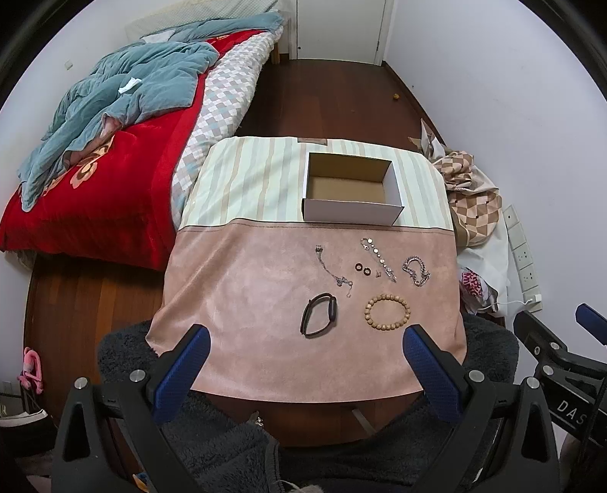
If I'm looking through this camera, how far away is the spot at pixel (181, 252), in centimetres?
Maybe 41.9 cm.
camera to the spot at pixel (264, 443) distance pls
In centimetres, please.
It's 22.0 cm away.
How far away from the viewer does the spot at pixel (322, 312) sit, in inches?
I'd say 14.9 in.
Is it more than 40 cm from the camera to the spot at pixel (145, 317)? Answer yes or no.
yes
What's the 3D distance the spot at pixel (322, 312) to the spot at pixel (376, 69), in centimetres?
approx 244.6 cm
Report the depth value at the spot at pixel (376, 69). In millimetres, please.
Close to 1771 mm.
